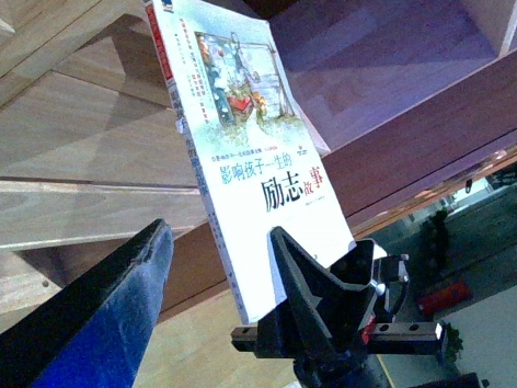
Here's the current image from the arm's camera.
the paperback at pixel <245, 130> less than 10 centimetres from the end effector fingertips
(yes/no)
No.
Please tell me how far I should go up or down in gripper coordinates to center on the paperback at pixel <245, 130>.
Down: 6.8 centimetres.
